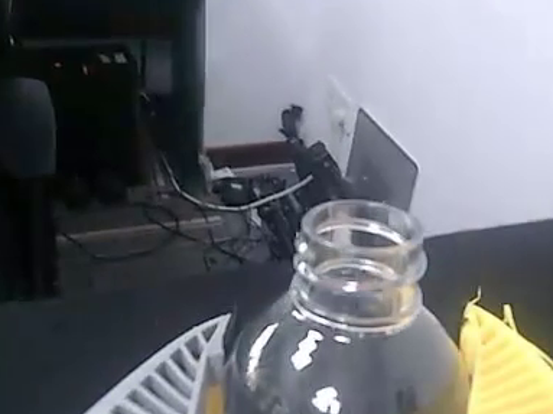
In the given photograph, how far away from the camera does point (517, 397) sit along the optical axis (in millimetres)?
101

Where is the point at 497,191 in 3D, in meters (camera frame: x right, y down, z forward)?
(0.375, -0.027, 1.091)

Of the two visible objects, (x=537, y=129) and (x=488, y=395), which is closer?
(x=488, y=395)

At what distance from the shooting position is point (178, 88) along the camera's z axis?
1633 millimetres

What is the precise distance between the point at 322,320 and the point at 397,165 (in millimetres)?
1311

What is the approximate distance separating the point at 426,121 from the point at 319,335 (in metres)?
1.201

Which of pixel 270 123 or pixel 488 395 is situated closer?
pixel 488 395

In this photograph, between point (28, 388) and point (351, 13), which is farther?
point (351, 13)

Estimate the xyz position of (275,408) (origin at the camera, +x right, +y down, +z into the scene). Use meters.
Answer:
(0.000, 0.034, 0.111)

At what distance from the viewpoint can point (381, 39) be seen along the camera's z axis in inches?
54.30

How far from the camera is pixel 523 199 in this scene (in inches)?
40.73

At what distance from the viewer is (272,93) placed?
1.732 meters

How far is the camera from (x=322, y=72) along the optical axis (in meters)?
1.652

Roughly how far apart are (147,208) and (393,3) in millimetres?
770

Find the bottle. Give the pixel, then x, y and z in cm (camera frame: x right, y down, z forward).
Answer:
[351, 338], at (1.3, 2.2, 11.0)

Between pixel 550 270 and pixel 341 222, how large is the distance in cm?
48.7

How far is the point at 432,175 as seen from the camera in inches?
49.77

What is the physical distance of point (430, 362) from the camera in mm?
111
